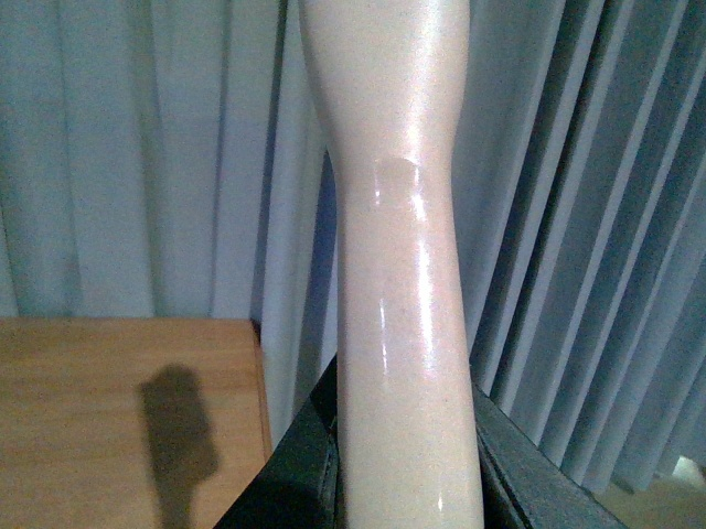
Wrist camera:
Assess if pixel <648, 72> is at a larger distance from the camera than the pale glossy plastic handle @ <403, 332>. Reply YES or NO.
YES

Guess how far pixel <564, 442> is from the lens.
~94 centimetres

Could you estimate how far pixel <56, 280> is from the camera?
~65 centimetres

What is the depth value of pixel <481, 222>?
~73 centimetres

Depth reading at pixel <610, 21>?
~63 centimetres

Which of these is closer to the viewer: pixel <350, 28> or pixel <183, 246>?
pixel <350, 28>

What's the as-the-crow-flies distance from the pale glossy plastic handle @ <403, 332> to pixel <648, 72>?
~78 centimetres

